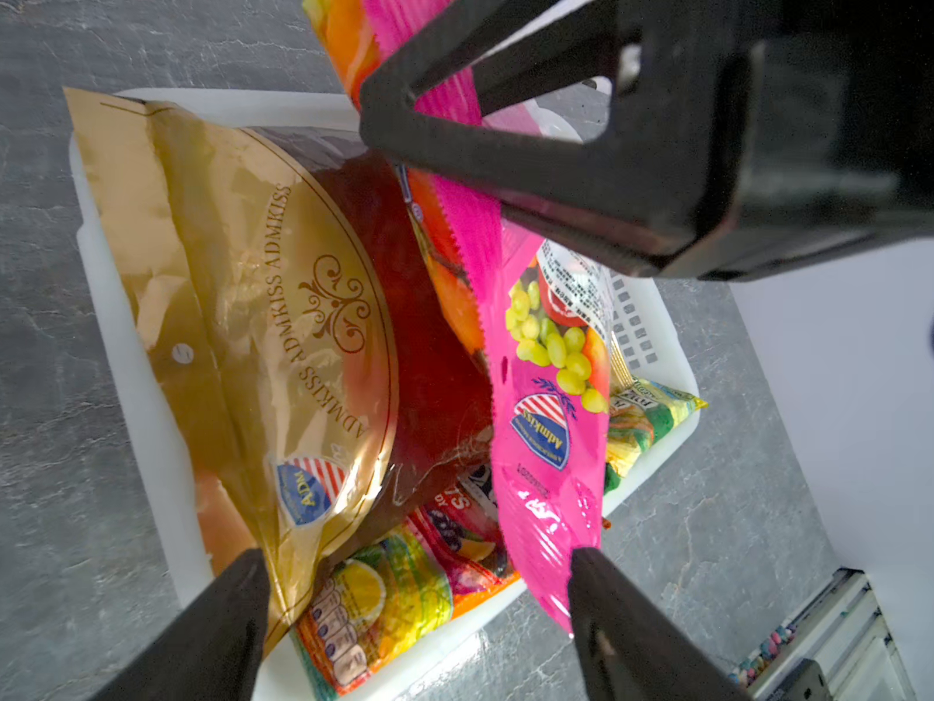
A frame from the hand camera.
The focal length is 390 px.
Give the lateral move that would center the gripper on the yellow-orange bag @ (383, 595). 1.2 cm to the left to line up with the yellow-orange bag @ (383, 595).
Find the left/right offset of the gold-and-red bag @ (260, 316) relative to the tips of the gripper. Approximately 6.3 cm to the left.
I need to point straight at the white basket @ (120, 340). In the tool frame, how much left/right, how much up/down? Aligning the claw with the white basket @ (120, 340) in gripper coordinates takes 10.9 cm to the left and 2.3 cm up.
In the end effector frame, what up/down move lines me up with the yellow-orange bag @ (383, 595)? It's 6.9 cm down.
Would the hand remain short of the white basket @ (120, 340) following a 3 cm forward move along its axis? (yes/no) Yes
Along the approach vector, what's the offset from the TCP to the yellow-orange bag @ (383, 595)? Looks like 3.7 cm.
